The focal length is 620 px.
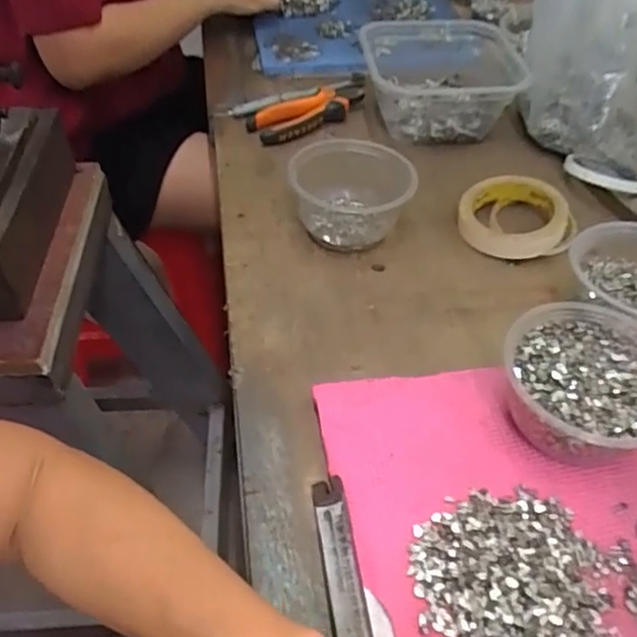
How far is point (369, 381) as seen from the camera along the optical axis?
0.47 m

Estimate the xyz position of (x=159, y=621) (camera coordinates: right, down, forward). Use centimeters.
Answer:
(-7.6, 14.4, 29.7)

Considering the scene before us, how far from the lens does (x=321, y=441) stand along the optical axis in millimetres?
437

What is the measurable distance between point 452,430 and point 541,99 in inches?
16.34

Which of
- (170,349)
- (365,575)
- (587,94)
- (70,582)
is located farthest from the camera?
(170,349)

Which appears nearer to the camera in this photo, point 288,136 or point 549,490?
point 549,490

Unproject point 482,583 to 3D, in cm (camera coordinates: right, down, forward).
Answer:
(9.5, 15.4, 36.2)

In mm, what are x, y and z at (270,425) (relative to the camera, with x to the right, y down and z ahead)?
(-35, 79, 458)

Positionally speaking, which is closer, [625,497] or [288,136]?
[625,497]

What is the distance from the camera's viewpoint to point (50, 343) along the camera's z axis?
22.18 inches

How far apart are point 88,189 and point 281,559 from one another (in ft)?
1.61

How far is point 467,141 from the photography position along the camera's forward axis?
70.6 cm

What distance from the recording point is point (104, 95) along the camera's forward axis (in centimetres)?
86.3

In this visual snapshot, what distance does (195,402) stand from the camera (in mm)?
1078

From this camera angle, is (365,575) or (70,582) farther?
(365,575)

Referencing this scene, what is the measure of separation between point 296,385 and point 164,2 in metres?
0.66

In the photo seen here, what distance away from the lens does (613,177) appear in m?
0.63

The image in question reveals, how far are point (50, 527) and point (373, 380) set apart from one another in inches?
9.50

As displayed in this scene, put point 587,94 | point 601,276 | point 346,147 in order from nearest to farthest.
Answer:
point 601,276, point 346,147, point 587,94

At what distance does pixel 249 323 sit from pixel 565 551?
284 millimetres

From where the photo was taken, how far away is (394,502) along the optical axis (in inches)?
15.78

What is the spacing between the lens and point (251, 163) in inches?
26.71

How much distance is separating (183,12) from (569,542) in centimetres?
85.1
